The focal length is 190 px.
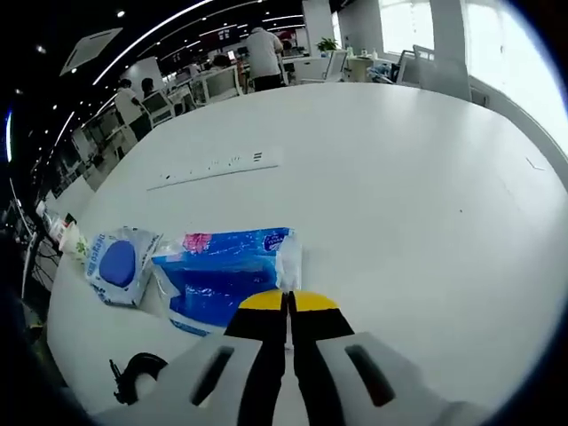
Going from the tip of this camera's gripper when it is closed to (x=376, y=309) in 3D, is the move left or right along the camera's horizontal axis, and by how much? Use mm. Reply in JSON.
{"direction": "right", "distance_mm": 62}

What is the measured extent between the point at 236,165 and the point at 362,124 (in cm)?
26.0

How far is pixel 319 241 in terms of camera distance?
0.590ft

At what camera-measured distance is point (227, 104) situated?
63.5 cm

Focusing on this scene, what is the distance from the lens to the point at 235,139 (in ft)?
1.203

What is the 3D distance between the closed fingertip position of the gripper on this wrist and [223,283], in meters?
0.060

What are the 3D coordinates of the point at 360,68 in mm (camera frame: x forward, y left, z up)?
(1970, -1049, 2021)

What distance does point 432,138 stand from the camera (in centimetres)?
27.8

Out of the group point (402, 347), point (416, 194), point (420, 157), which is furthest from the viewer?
point (420, 157)

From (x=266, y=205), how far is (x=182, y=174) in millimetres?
210

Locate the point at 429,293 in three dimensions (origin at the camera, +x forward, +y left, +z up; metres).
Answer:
(0.120, -0.127, -0.075)

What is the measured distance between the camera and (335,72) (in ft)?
4.887

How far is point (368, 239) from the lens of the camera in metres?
0.171

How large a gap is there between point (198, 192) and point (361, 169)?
0.799 feet

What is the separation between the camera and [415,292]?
125 millimetres

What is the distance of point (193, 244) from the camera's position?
146 mm

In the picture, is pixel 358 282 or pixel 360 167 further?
pixel 360 167

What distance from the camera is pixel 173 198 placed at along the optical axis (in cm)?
27.2

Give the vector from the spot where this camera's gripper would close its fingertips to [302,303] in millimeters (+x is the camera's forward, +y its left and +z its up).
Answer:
(-38, 4, 6)

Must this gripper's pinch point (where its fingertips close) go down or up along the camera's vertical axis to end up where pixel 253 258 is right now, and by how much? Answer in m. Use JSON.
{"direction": "up", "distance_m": 0.023}

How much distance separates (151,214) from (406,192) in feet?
1.264

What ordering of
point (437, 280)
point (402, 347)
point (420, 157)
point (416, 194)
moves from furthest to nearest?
point (420, 157) → point (416, 194) → point (437, 280) → point (402, 347)

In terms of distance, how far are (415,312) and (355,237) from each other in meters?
0.096

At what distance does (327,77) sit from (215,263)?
6.183 ft

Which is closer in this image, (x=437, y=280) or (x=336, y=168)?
(x=437, y=280)

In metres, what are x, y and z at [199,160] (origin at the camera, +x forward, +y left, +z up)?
(0.340, 0.178, 0.101)
